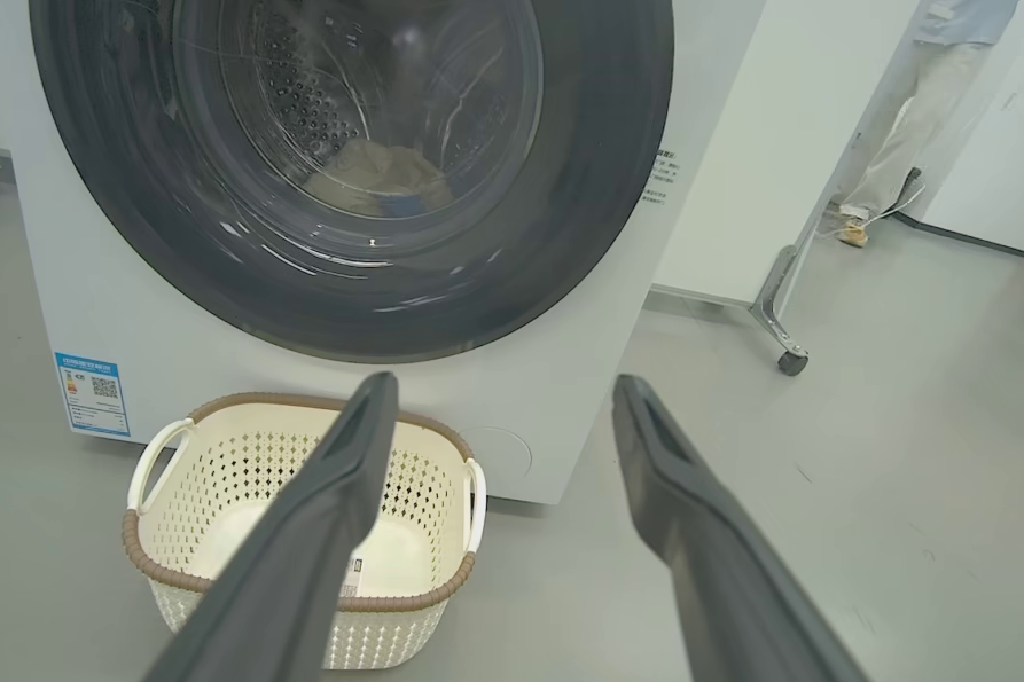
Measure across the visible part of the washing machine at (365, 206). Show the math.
True size ≈ 56.8 cm
Edges: (21, 206), (680, 206)
Apparent size = 680 - 21 = 659 px
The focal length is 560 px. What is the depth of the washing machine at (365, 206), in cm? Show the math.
Distance from the camera = focal length · true size / apparent size = 560 · 56.8 / 659 = 48.3 cm
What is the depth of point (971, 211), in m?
3.106
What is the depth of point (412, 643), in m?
0.457
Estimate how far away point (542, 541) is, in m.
0.658
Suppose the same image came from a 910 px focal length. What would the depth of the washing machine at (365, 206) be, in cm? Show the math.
Distance from the camera = focal length · true size / apparent size = 910 · 56.8 / 659 = 78.4 cm
